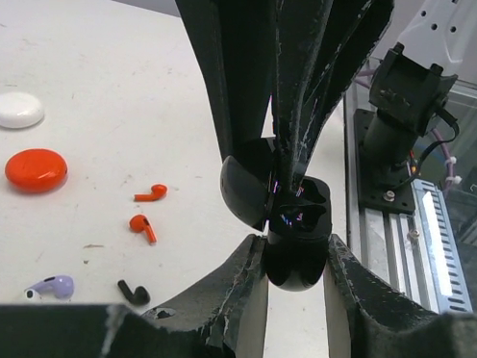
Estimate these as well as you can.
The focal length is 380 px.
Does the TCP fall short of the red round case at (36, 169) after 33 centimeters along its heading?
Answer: no
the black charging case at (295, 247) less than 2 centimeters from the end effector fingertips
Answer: no
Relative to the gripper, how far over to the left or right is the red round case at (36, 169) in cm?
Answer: left 24.3 centimeters
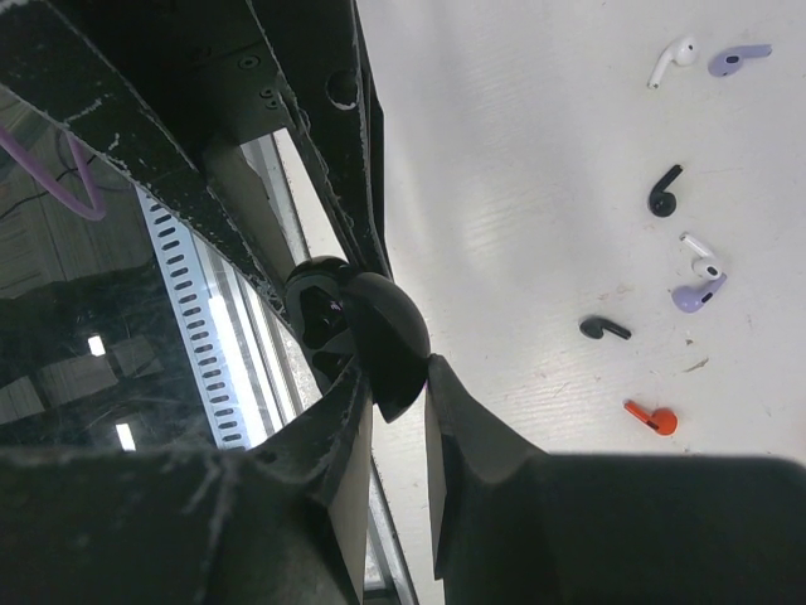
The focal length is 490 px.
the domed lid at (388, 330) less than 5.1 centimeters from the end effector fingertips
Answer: yes
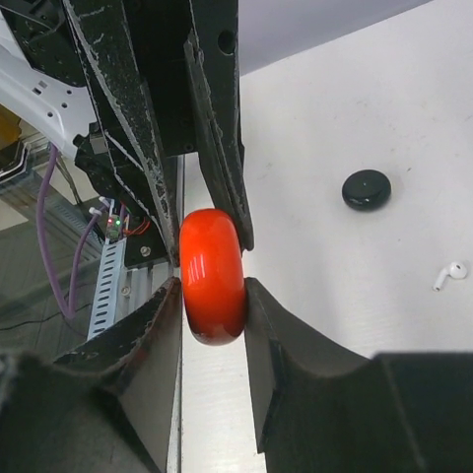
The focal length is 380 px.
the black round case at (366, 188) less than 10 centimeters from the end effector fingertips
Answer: no
